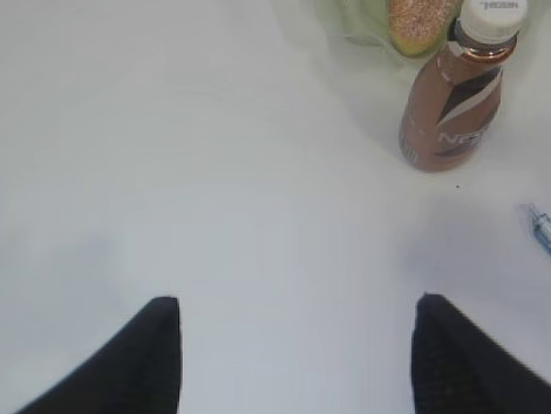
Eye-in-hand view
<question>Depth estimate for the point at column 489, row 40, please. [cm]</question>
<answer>I'd estimate 30.2 centimetres.</answer>
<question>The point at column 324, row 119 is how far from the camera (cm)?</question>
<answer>Roughly 45.8 centimetres from the viewpoint.</answer>
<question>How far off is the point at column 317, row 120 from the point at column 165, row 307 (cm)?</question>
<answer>About 36.0 centimetres apart.</answer>
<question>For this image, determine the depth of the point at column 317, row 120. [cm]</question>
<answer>45.8 centimetres from the camera.</answer>
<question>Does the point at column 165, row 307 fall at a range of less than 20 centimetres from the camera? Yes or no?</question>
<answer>yes</answer>
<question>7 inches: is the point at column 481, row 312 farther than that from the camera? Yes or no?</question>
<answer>yes</answer>
